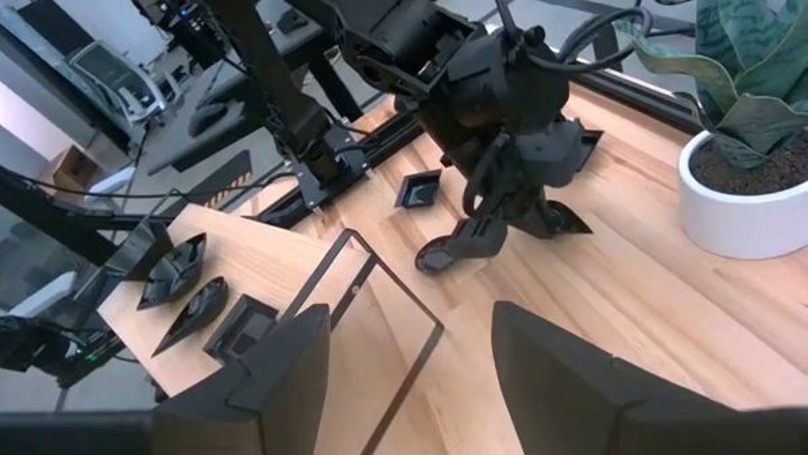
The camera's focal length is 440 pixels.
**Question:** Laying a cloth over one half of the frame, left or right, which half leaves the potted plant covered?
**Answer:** right

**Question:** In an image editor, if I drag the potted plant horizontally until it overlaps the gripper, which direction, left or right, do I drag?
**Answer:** left

